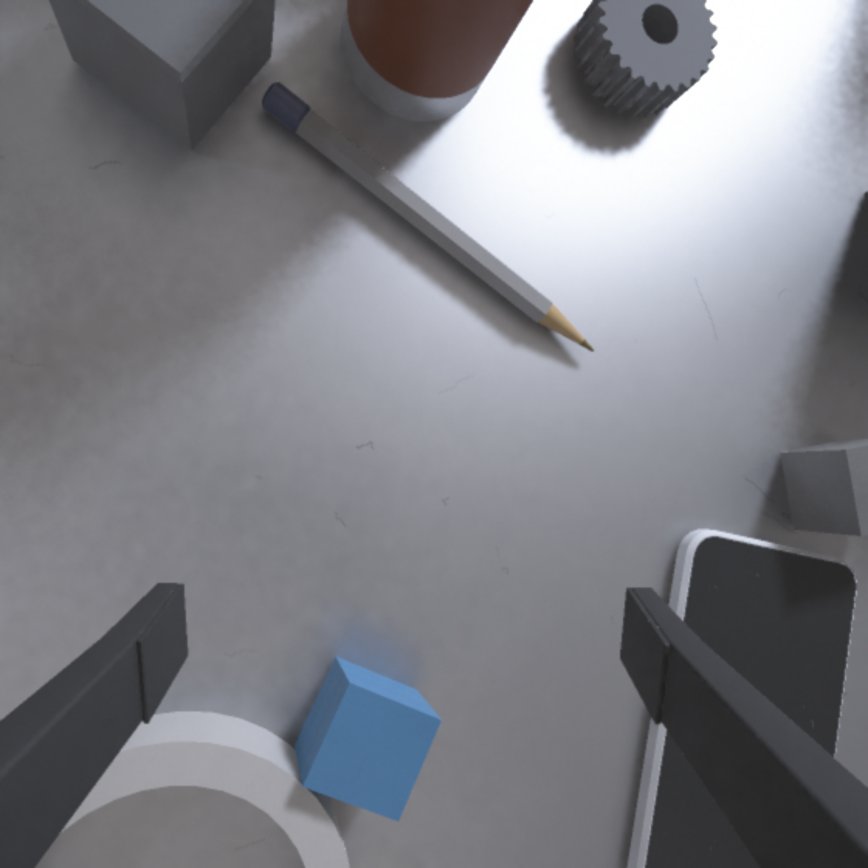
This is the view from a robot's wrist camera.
The sideways and vertical offset from the gripper's axis to the block at (365,740) is 0.012 metres left and 0.052 metres down.
In the gripper frame, the vertical correction needed to align with the block at (171,55) is 0.122 metres up.
Pointing the TCP at the spot at (485,695) means moving it in the image down.
In this image, the cube at (828,487) sits on the gripper's right.
Distance from the fingertips to the gear: 0.202 metres.
